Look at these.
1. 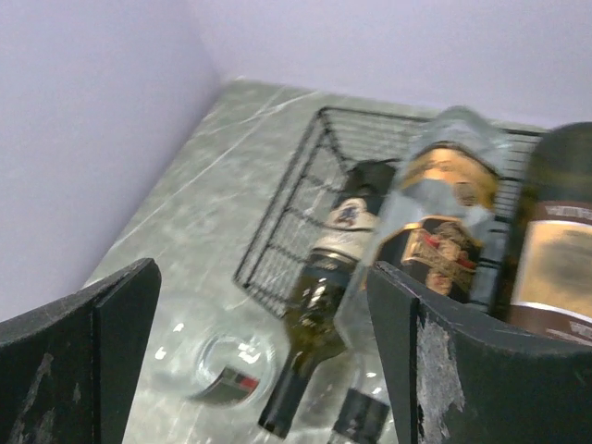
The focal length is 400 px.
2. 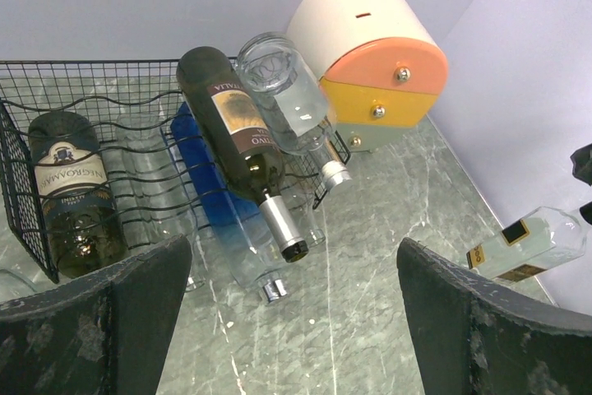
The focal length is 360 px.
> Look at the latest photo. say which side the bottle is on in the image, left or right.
Left.
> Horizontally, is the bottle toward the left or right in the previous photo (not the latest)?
Right.
